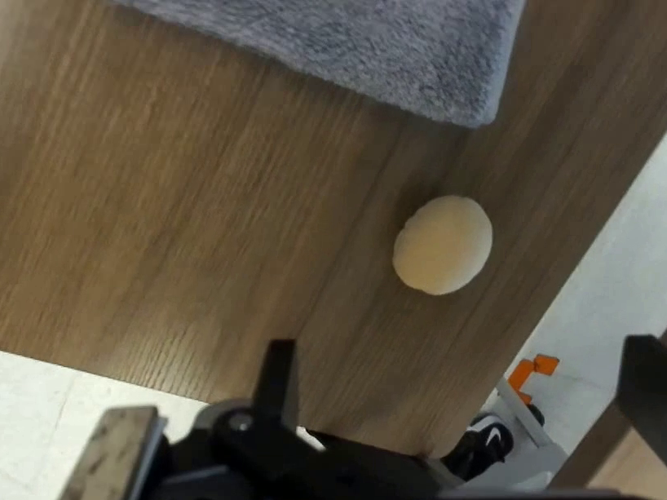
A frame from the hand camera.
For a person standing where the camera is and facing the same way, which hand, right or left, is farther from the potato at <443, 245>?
left
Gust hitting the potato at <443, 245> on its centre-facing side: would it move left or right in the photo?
right
